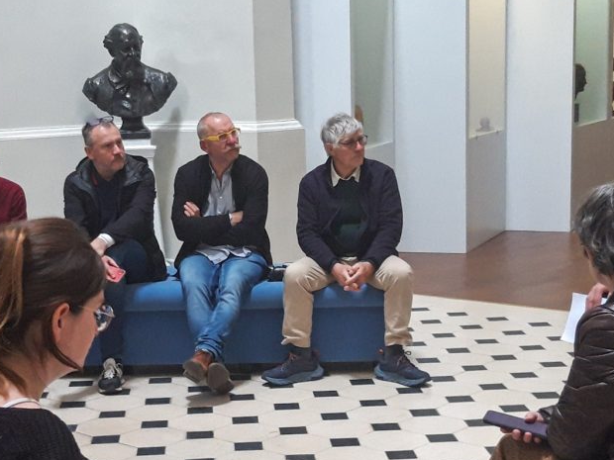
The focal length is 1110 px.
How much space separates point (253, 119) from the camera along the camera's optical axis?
9274 millimetres

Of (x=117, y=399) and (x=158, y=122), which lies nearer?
(x=117, y=399)

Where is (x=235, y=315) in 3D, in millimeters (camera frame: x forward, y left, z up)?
(6274, 405, -481)

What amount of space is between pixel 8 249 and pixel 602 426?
155 cm

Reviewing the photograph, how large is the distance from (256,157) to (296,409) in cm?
370

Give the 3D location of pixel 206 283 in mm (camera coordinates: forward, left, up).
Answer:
(6459, 585, -311)

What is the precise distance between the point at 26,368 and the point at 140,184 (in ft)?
15.8

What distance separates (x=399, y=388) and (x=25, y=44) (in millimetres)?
4522

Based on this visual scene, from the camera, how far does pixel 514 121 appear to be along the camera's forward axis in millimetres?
12211

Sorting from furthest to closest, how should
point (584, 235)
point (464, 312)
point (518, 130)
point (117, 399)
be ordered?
point (518, 130) > point (464, 312) > point (117, 399) > point (584, 235)

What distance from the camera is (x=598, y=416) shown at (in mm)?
2742

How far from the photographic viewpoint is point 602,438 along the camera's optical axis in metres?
2.79

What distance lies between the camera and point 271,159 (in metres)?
9.32

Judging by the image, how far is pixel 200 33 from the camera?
9.34 meters

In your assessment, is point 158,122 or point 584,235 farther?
point 158,122

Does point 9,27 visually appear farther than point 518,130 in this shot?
No

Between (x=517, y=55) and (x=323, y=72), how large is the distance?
3205 millimetres

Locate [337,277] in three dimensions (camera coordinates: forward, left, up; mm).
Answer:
(6360, -169, -271)

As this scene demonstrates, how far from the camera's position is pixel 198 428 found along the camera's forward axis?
560cm

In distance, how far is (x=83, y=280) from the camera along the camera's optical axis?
6.57ft

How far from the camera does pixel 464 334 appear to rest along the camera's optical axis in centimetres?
748

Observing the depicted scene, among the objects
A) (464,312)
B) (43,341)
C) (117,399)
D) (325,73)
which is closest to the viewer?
(43,341)

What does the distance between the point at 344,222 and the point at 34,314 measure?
4675 mm
